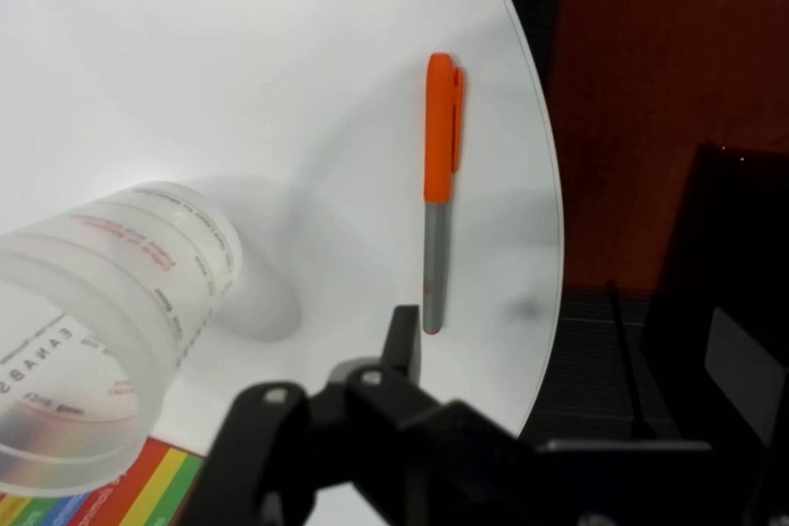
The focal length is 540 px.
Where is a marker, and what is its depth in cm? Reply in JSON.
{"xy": [439, 167], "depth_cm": 24.3}
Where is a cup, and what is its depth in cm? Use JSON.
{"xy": [143, 255], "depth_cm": 19.5}
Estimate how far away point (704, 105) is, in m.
0.987
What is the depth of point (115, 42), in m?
0.231
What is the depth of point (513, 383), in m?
0.316
